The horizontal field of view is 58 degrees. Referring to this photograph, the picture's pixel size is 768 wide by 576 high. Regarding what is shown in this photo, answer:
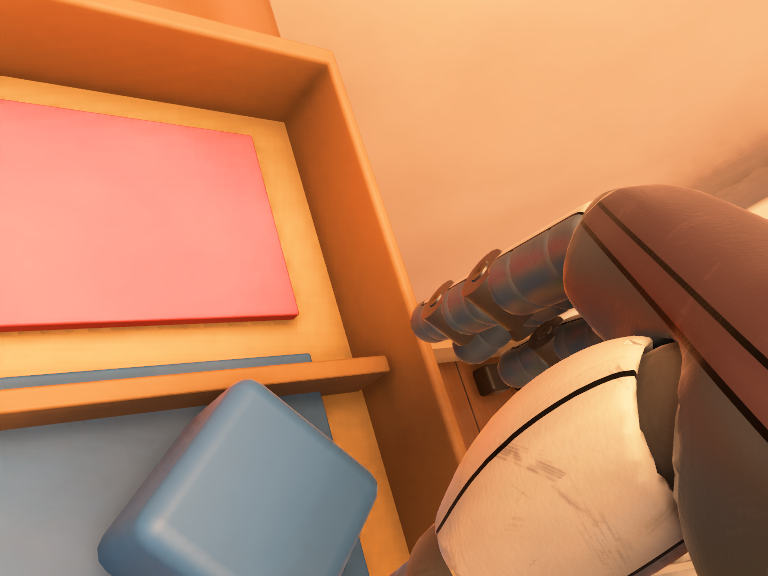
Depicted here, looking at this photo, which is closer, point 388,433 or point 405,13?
point 388,433

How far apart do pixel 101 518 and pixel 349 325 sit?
0.352ft

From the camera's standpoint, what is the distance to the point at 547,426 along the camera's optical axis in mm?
77

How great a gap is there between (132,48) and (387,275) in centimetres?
11.2

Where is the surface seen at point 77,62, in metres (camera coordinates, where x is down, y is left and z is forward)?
(-0.074, 0.100, 0.224)

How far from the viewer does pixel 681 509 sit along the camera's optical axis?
0.221ft

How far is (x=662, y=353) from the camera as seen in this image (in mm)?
77

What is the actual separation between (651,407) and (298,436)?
117 millimetres

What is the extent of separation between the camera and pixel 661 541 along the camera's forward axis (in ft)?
0.240

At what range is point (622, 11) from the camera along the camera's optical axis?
62.8 cm

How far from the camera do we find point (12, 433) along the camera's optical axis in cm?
16.9

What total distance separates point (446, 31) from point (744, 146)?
25.07 inches

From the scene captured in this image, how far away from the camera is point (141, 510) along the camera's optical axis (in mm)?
150

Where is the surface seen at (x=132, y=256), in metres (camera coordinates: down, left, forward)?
(-0.010, 0.077, 0.210)

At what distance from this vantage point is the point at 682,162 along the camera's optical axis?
993mm

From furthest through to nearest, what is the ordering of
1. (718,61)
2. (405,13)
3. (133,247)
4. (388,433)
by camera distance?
(718,61), (405,13), (388,433), (133,247)

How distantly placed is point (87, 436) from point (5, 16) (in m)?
0.124

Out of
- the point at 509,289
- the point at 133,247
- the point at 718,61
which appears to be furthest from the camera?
the point at 718,61

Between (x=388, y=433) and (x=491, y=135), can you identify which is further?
(x=491, y=135)

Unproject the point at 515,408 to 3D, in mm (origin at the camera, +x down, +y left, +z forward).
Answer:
(15, -16, 83)

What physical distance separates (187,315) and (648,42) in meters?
0.629

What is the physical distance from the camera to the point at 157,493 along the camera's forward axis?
15.2cm

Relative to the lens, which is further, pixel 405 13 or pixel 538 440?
pixel 405 13
